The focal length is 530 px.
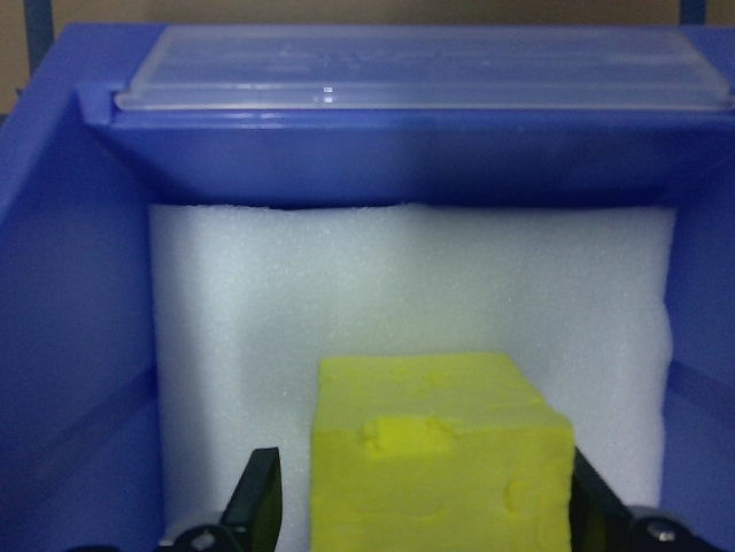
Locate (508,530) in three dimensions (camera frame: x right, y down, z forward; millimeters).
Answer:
(33, 62, 130)

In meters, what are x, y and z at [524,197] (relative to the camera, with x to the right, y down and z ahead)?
(0.053, -0.028, 0.184)

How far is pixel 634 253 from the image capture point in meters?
0.188

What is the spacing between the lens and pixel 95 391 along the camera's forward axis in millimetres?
154

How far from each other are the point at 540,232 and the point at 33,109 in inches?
6.18

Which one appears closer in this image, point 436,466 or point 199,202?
point 436,466

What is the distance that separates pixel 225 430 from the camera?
195 mm

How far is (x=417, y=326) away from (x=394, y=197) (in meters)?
0.047

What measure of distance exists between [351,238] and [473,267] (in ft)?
0.146

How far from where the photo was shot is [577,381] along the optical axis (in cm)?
19.5

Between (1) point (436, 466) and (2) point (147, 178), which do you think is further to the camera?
(2) point (147, 178)

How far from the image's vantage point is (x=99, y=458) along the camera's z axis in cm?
15.6

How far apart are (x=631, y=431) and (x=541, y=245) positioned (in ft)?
0.255

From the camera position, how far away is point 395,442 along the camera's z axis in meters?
0.130

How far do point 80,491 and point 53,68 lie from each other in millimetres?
118

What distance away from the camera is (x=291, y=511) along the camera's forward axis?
0.650 feet

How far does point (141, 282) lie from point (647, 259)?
176 millimetres

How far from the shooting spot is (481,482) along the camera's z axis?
129 mm

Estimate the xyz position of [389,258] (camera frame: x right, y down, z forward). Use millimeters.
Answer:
(6, -7, 188)

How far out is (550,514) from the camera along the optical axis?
13.0 centimetres
